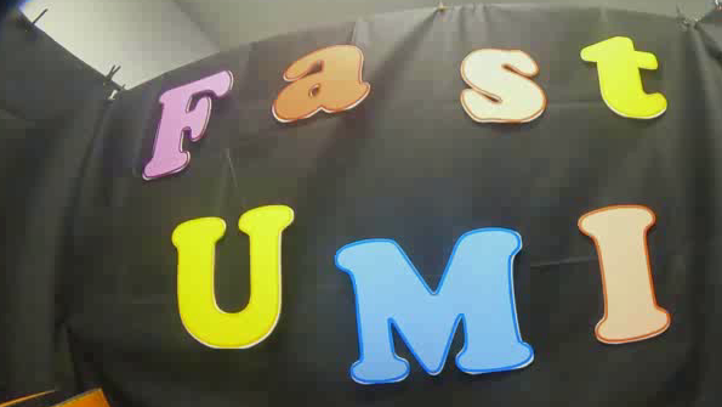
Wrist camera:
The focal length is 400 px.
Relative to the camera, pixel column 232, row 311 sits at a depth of 30.1 inches.
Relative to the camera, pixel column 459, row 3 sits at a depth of 36.5 inches.
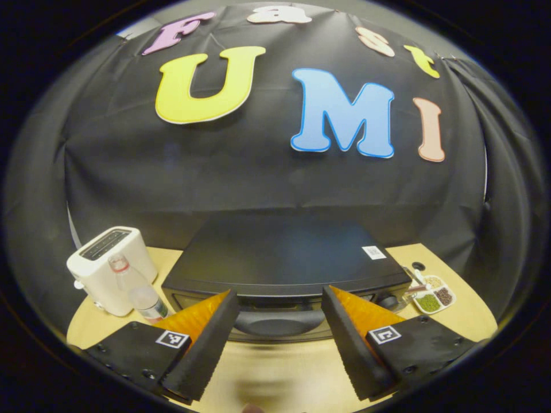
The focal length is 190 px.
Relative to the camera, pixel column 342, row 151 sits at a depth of 19.2 inches.
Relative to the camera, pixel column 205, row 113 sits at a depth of 16.1 inches.
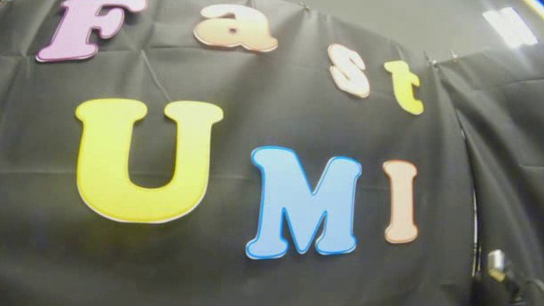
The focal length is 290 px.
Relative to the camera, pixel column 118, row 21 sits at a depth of 26.6 inches.
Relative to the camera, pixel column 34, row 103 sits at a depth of 20.6 inches.
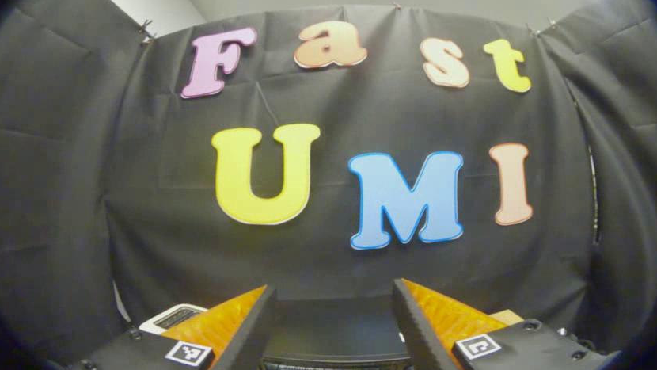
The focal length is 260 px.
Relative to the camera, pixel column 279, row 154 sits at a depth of 29.9 inches.
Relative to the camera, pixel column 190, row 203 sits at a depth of 29.6 inches.
